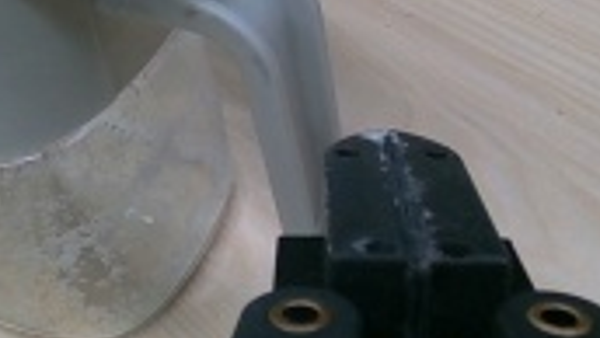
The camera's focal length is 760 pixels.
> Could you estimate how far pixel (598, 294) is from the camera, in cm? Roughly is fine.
18 cm.
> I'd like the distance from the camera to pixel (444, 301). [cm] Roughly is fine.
8 cm.
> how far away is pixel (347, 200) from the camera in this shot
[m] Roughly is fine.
0.09 m.
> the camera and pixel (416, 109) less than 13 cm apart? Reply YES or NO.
NO.
